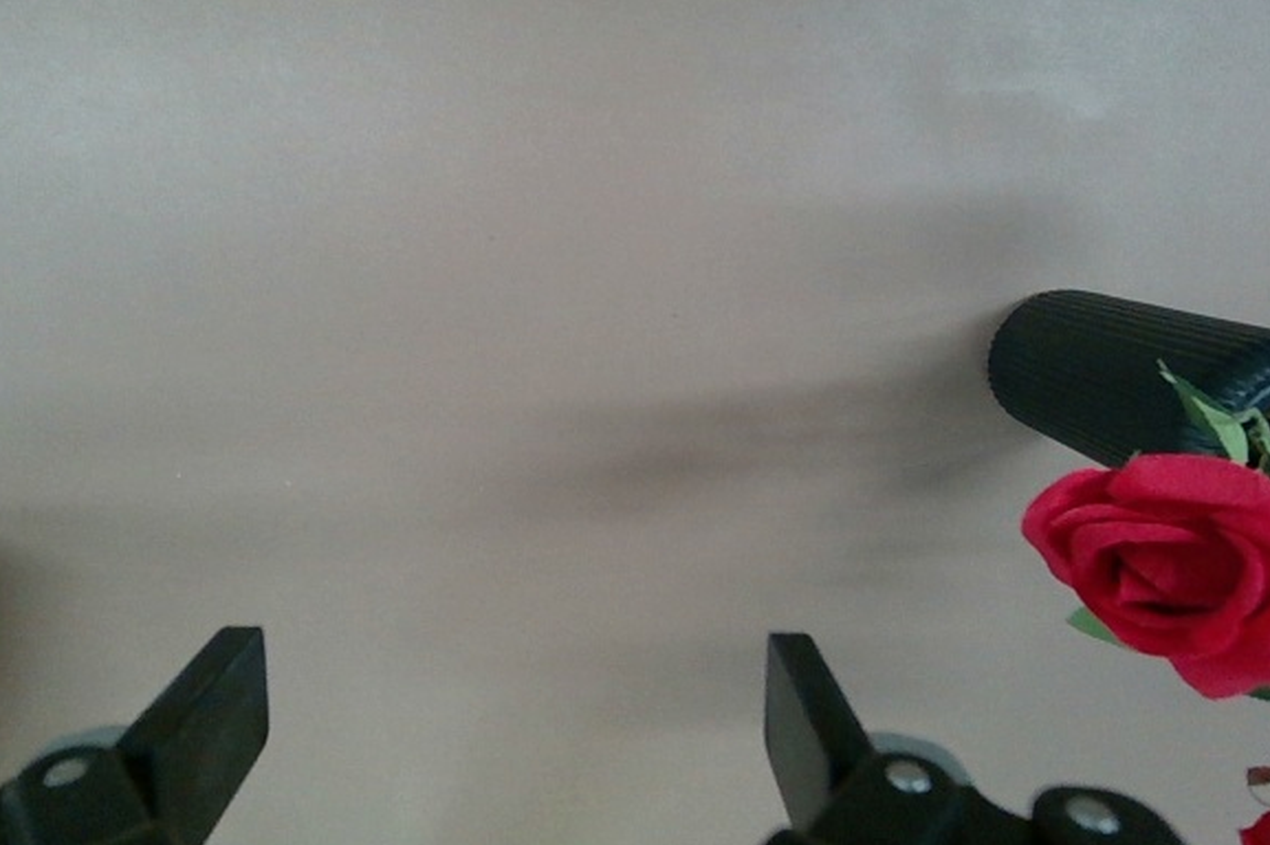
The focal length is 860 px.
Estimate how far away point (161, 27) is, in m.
0.534
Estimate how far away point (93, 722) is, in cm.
62.2
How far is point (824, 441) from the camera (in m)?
0.586
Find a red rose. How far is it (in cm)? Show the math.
Pixel: (1163, 540)
Edge pixels: (1151, 456), (1151, 654)
Apparent size = 654 - 456 = 198 px
Real size ≈ 5.4 cm
Depth = focal length · real size / apparent size = 860 · 5.4 / 198 = 23.5 cm
